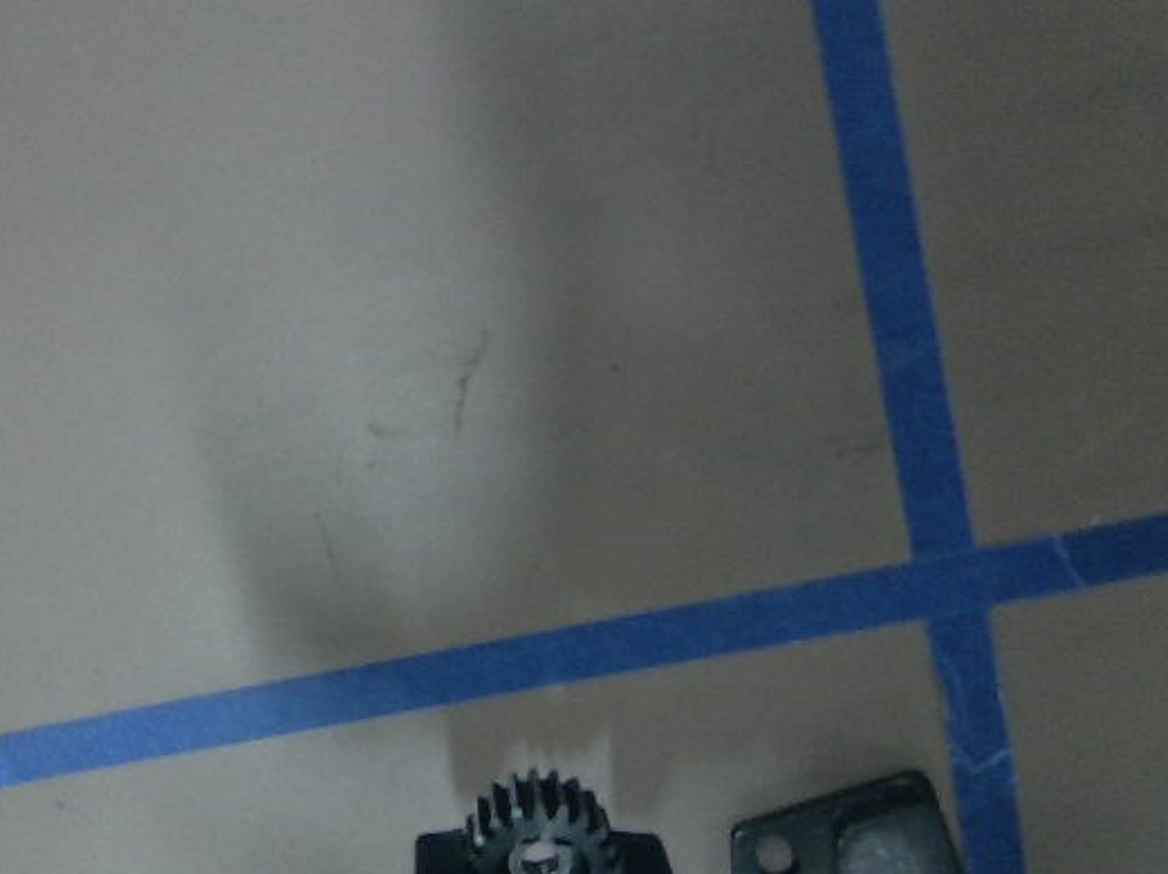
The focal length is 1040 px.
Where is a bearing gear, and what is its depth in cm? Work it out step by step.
Pixel: (543, 841)
Edges: (469, 857), (614, 846)
Size in the image = √((614 − 469)² + (857 − 846)²) = 145 px
Real size ≈ 2.0 cm
Depth = focal length × real size ÷ size in the image = 1040 × 2.0 ÷ 145 = 14.3 cm
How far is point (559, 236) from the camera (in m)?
0.169
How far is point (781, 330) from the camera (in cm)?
16.8
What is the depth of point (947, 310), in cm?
16.6
